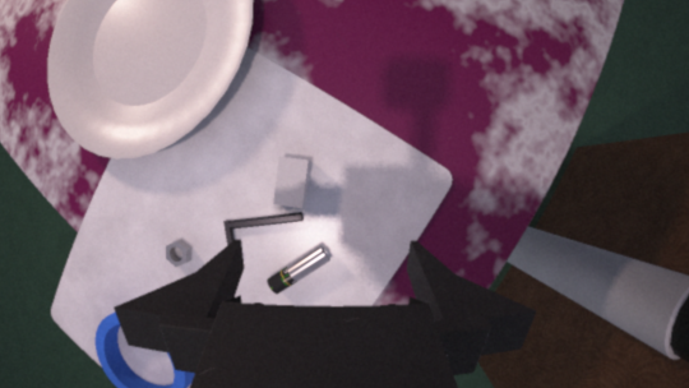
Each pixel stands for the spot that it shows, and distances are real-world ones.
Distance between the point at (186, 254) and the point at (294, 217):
9.4cm
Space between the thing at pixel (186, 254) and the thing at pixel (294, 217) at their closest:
3.3cm
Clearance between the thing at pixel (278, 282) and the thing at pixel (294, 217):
2.2cm
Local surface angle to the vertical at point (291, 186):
90 degrees
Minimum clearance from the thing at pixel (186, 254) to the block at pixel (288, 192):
8.3cm
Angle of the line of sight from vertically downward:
4 degrees
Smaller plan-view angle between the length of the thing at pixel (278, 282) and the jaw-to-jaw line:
35 degrees
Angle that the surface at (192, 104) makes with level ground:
28 degrees
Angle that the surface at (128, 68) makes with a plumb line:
90 degrees
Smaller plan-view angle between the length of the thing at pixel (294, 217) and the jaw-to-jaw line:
8 degrees
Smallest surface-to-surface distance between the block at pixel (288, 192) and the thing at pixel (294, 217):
0.4cm
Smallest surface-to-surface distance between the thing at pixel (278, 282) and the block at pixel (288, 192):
3.0cm
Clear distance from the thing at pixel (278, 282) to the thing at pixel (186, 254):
6.8cm
